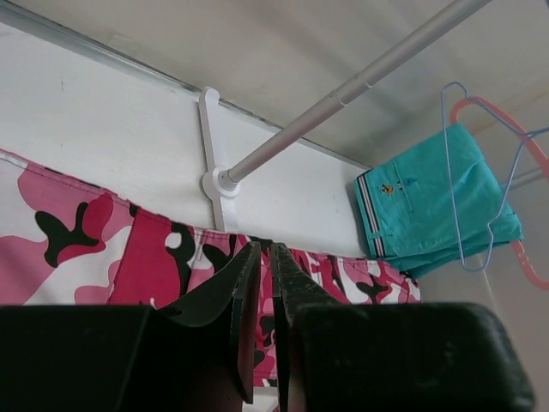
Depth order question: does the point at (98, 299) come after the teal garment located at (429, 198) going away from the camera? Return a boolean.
False
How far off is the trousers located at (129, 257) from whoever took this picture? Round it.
It's roughly 41 centimeters from the lens.
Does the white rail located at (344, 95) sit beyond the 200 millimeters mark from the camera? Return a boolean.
True
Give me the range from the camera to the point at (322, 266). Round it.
62 centimeters.
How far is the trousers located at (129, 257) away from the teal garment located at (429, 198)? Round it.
I'd say 59 centimeters.
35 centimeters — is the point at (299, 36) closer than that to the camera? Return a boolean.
False
